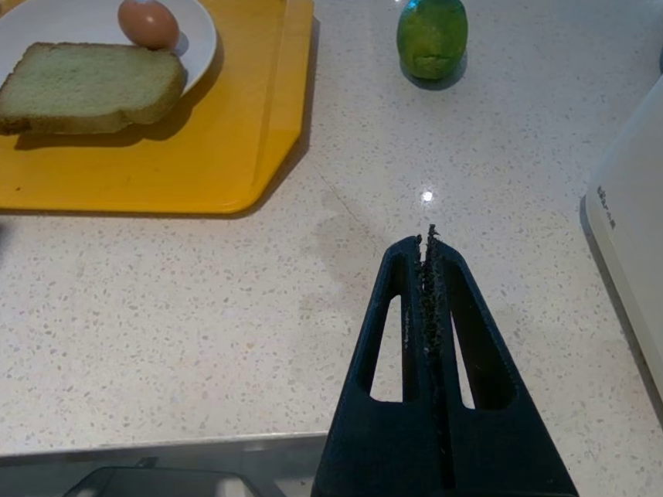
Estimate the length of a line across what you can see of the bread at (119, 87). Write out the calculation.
Physical span ≈ 14.3 cm
Edge pixels: (0, 89), (184, 86)
Span in pixels = √((184 - 0)² + (89 - 86)²) = 184 px
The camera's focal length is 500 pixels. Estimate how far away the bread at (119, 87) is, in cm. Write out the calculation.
Distance = focal length × physical span / span in pixels = 500 × 14.3 / 184 = 38.9 cm
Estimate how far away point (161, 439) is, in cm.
31.1
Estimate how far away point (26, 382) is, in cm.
32.4
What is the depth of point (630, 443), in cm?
32.0
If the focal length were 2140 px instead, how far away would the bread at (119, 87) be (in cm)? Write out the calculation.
Distance = focal length × physical span / span in pixels = 2140 × 14.3 / 184 = 166.3 cm
